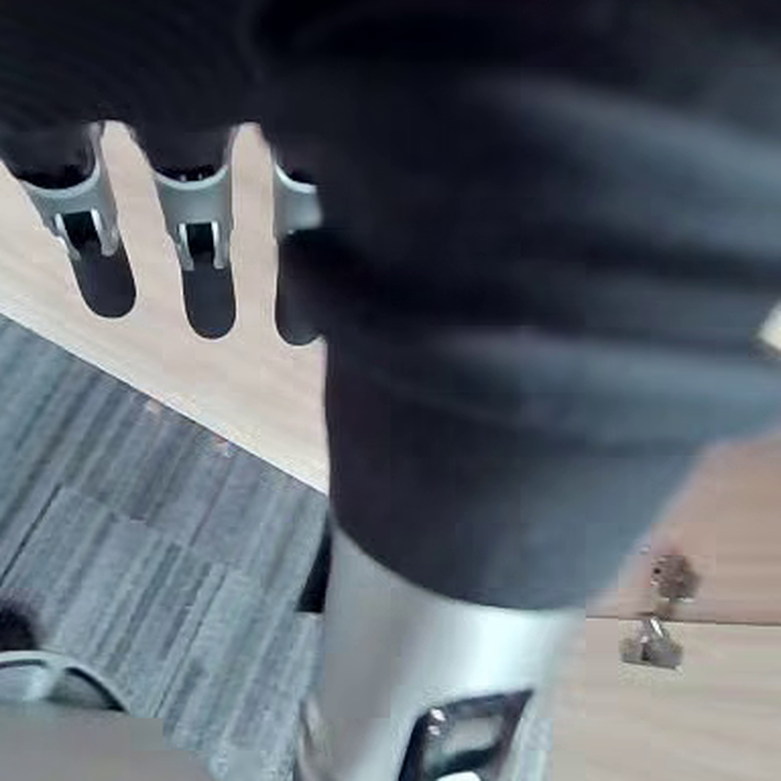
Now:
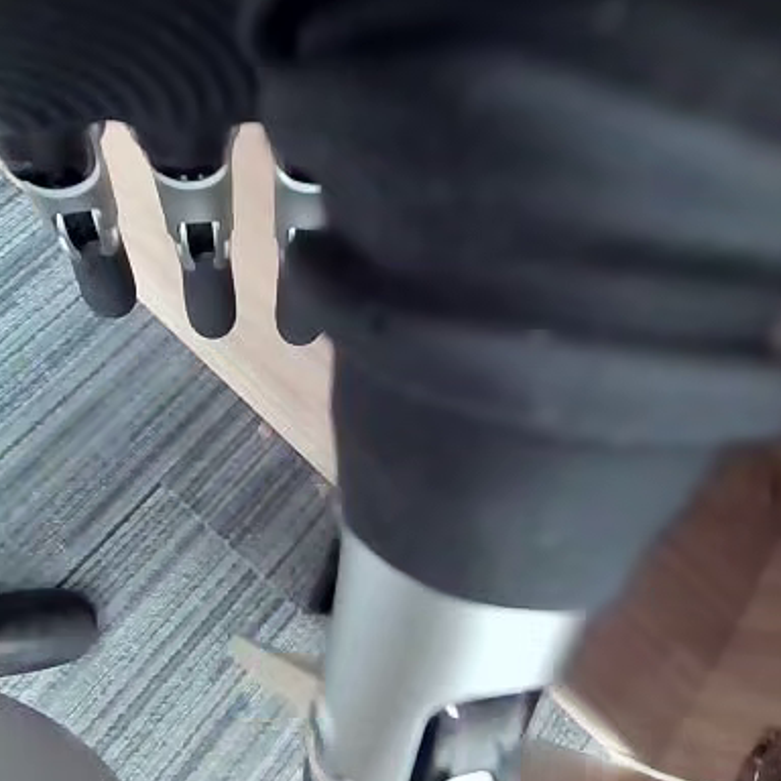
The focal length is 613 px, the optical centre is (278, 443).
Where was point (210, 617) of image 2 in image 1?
[144, 598]
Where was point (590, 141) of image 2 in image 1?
on the gripper
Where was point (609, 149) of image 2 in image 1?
on the gripper
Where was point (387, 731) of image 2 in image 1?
moved
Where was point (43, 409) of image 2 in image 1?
out of view
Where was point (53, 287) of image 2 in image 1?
out of view
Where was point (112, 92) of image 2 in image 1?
on the gripper
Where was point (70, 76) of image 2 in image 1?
on the gripper
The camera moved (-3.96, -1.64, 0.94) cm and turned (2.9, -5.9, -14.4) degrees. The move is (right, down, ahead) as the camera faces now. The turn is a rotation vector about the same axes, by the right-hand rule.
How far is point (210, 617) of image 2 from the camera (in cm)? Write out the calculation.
Match in image 1: (144, 598)
Lens distortion: small
Corrected for the turn = (144, 598) rotated by (-2.9, 5.9, 14.4) degrees = (169, 597)
Disparity in x = 169 - 210 = -41 px
Pixels from centre = 169 - 278 = -109 px
Depth = (focal length * move right - pixels from centre * move ahead) / disparity = (613 * (-3.96) - (-109) * 0.94) / (-41) = (-2427.48 - (-102.46)) / (-41) = -2325.02 / (-41) = 56.7 cm
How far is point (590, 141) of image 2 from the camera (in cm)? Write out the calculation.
Match in image 1: it moves with the camera, so can't triangulate
Depth ≈ 4.4 cm
